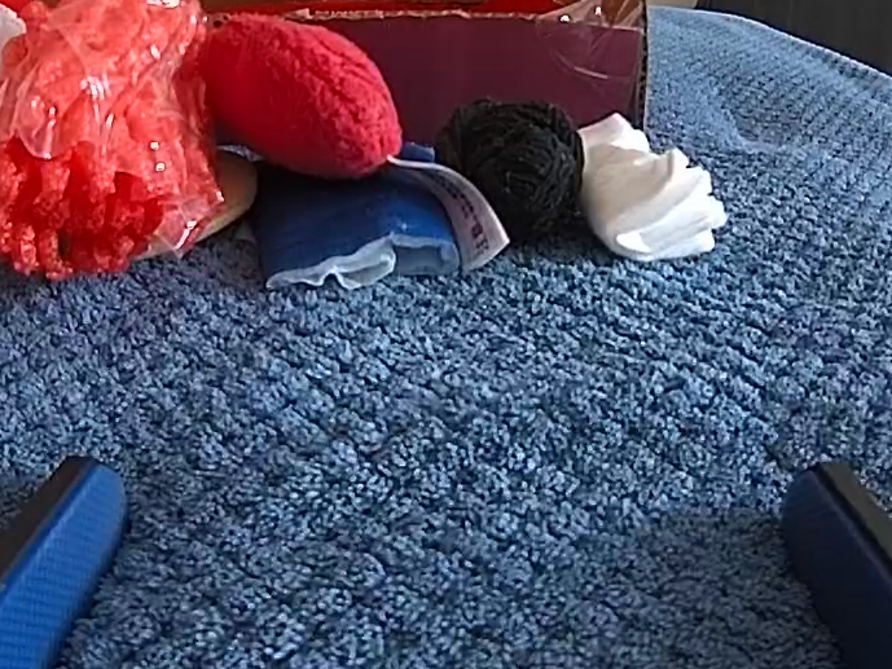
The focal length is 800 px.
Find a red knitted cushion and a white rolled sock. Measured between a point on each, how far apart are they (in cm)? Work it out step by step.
Red knitted cushion: at (304, 97), depth ≈ 15.9 cm
White rolled sock: at (654, 188), depth ≈ 17.6 cm
Difference in the image plane ≈ 7.8 cm
Depth difference = 17.6 - 15.9 = 1.7 cm
Straight-line distance = √(difference in the image plane² + depth difference²) = √(7.8² + 1.7²) = 8.0 cm
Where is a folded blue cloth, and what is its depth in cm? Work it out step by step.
Position in the image: (356, 233)
Opposite edges: (251, 231), (489, 204)
Size in pixels = √((489 - 251)² + (231 - 204)²) = 240 px
Real size ≈ 5.4 cm
Depth = focal length × real size / size in pixels = 800 × 5.4 / 240 = 18.0 cm
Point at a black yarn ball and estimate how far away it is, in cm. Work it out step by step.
Position in the image: (518, 149)
Opposite edges: (457, 172), (581, 172)
Size in pixels = 581 - 457 = 124 px
Real size ≈ 2.8 cm
Depth = focal length × real size / size in pixels = 800 × 2.8 / 124 = 18.1 cm
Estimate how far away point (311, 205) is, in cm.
17.3
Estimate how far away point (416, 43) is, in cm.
22.0
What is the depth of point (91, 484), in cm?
9.3
